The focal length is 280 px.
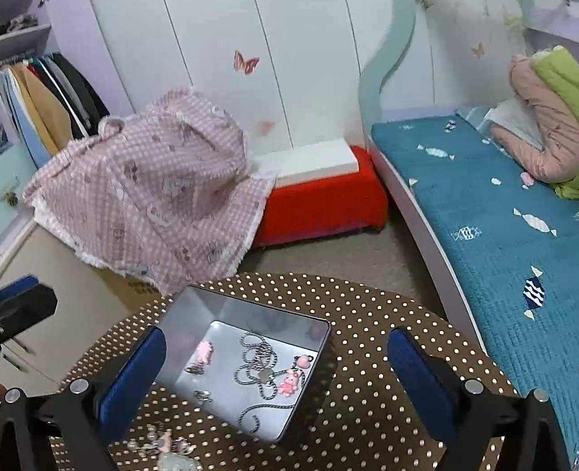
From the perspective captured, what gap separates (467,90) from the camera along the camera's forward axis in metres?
1.118

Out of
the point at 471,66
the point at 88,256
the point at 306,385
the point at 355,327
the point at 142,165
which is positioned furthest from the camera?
the point at 471,66

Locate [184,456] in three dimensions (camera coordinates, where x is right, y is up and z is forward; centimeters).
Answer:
(-9.0, -19.3, 17.2)

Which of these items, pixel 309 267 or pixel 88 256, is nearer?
pixel 88 256

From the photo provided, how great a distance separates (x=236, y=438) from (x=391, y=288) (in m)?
1.019

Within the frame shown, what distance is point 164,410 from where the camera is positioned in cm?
21.5

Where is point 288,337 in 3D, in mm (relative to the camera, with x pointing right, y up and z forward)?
(0, -89, 231)

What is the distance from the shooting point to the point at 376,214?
1248mm

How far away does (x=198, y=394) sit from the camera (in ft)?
0.732

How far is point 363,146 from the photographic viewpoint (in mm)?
1391

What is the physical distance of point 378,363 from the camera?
0.706ft

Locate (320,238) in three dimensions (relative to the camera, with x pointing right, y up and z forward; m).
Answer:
(0.159, -0.015, 1.398)

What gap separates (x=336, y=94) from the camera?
1.217 m

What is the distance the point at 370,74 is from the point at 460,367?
1.306 metres

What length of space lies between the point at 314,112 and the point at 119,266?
1106 mm

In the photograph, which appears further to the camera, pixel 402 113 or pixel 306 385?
pixel 402 113

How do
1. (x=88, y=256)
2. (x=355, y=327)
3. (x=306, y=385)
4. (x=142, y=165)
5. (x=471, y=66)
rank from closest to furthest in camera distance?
(x=306, y=385) → (x=355, y=327) → (x=142, y=165) → (x=88, y=256) → (x=471, y=66)

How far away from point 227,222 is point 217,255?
19.3 centimetres

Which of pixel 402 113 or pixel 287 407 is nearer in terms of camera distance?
pixel 287 407

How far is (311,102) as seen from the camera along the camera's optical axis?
4.085ft

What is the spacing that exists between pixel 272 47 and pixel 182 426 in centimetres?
135.3

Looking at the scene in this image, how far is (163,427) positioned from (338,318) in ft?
0.681

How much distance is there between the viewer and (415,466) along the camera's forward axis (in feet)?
0.451
